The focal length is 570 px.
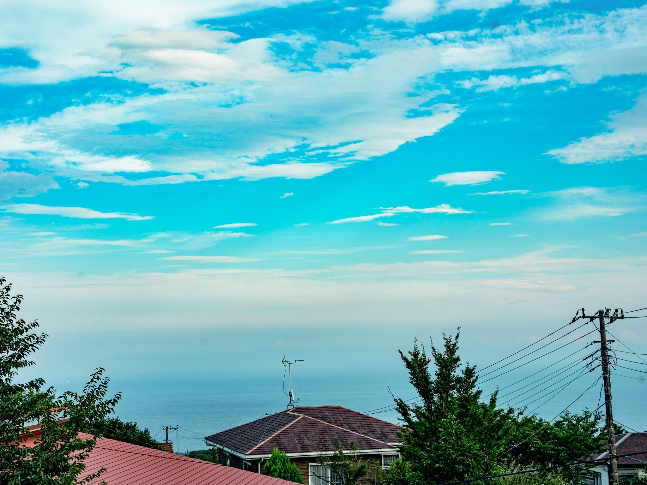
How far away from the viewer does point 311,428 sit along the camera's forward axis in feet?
112

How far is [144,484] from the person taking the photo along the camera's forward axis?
1708cm

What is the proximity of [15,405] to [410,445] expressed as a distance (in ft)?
57.8

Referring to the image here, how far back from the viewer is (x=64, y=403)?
452 inches

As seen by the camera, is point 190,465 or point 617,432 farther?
point 617,432

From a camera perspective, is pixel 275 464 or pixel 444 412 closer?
pixel 444 412

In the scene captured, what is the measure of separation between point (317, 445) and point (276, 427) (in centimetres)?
315

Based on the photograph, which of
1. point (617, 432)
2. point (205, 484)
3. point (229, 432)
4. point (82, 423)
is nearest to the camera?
point (82, 423)

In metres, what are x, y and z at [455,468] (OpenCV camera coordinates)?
(4.90, 8.39, 21.17)

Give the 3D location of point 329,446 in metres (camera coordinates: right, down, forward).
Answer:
(0.31, 11.48, 32.00)

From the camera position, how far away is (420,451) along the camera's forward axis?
75.4ft

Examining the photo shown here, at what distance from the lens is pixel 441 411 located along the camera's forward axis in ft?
80.0

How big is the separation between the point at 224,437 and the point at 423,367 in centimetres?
1610

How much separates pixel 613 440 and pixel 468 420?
562 cm

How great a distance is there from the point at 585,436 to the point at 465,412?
12067mm

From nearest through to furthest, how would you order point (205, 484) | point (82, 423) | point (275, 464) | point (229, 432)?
point (82, 423) → point (205, 484) → point (275, 464) → point (229, 432)

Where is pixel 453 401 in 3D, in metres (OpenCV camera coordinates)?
(5.57, 6.81, 24.44)

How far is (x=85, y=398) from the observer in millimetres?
11602

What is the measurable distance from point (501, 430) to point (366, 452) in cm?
1051

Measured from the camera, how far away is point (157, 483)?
17375 millimetres

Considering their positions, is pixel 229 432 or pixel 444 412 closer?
pixel 444 412

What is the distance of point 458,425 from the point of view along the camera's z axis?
71.7 ft

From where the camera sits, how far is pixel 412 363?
2658 cm
